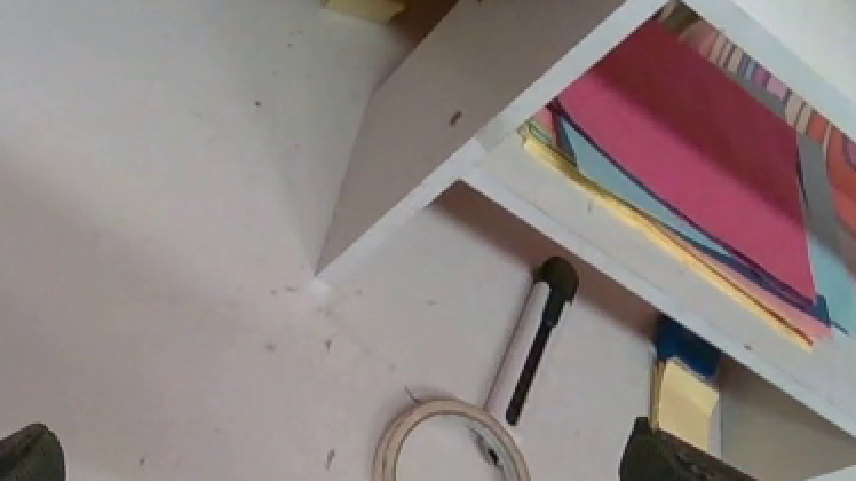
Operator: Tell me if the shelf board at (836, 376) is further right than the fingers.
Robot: yes
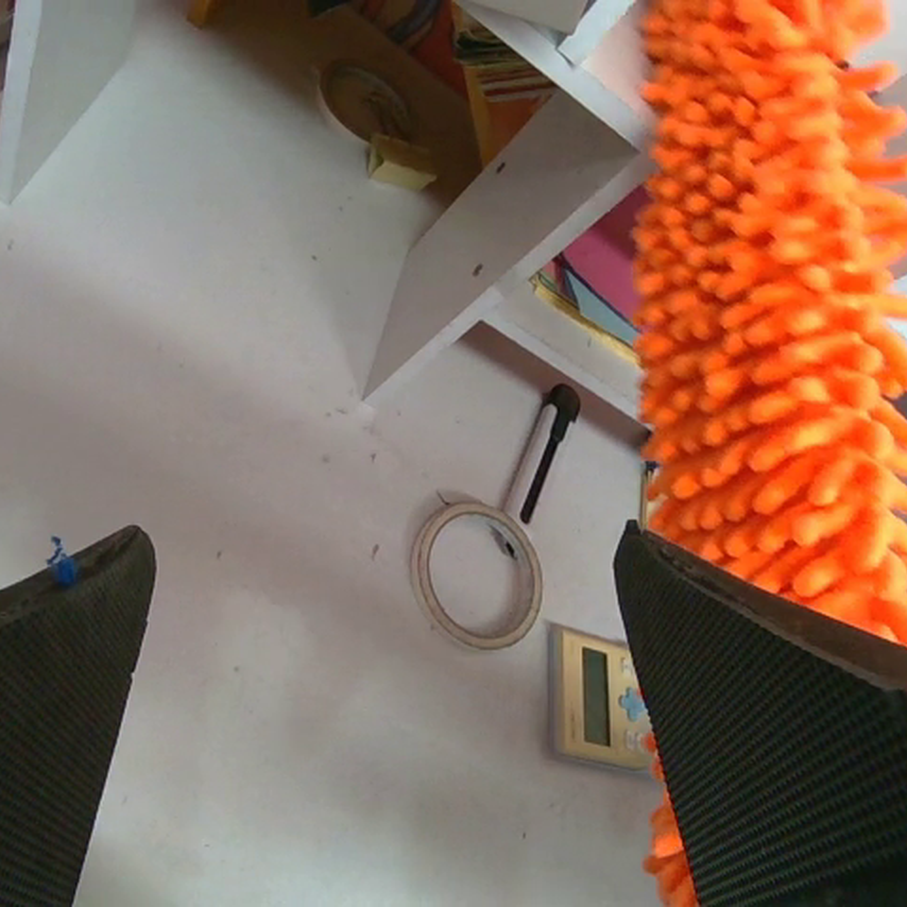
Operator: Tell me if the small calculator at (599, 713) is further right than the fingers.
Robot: yes
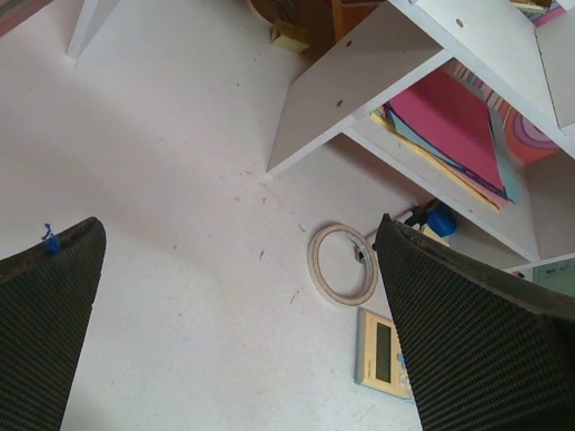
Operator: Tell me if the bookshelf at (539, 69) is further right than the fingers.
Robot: yes
